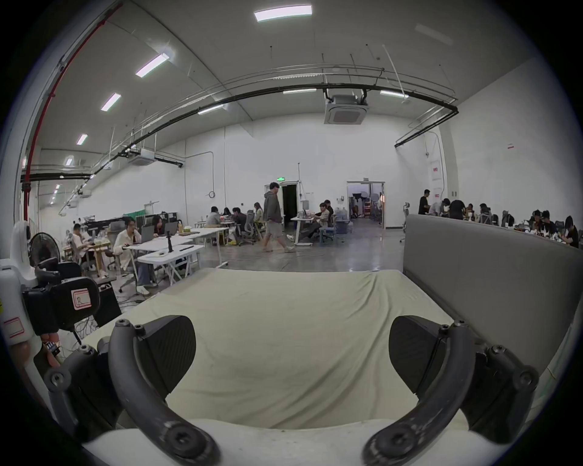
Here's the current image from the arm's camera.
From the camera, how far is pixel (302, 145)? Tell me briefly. Looks like 681 centimetres.
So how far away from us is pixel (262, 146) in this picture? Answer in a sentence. That's 704 centimetres.
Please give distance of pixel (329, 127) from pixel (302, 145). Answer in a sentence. I get 147 centimetres.
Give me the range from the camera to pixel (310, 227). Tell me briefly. Looks like 512 centimetres.
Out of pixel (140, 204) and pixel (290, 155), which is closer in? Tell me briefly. Pixel (290, 155).
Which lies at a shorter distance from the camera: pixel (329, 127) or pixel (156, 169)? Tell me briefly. Closer: pixel (329, 127)
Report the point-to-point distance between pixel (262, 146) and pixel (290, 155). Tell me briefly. Straight line: 135 centimetres.
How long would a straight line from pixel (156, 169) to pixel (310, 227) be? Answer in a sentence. They're about 971 centimetres apart.
